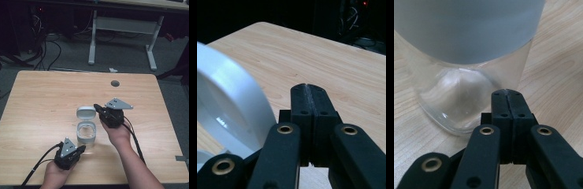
- How far does the camera sit from point (x=322, y=125)?
- About 7.8 cm.
- does point (x=355, y=17) exceed 500 cm in distance from the camera
- No.
- distance from camera to point (x=372, y=3)?
- About 181.5 cm.
- What's the range from the camera to point (x=354, y=98)?
- About 31.4 cm.
- how much further is point (x=267, y=86) than point (x=248, y=164) from the cam
- About 28.3 cm.
- How far does the camera sit from point (x=352, y=32)?
- About 193.9 cm.
